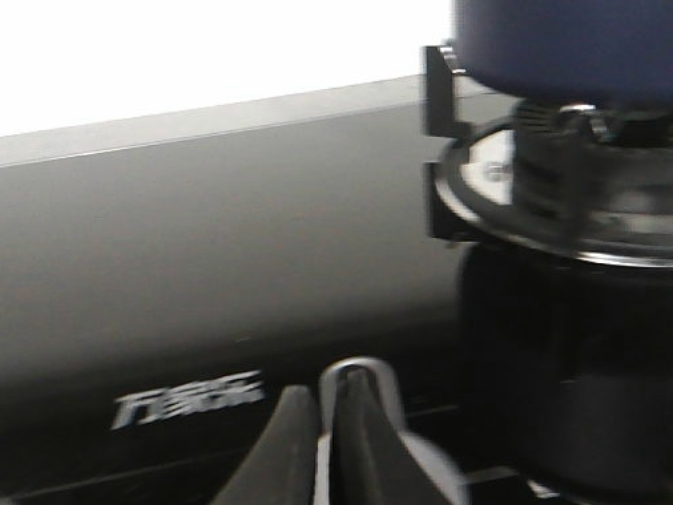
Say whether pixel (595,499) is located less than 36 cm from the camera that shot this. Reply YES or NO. YES.
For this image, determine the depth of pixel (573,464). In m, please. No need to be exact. Close to 0.18 m.
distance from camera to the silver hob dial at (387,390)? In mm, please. That's 200 mm.
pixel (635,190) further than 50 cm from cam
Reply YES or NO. NO.
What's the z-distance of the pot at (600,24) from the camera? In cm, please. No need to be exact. It's 22 cm away.
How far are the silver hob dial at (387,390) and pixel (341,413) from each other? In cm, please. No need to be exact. approx 10 cm
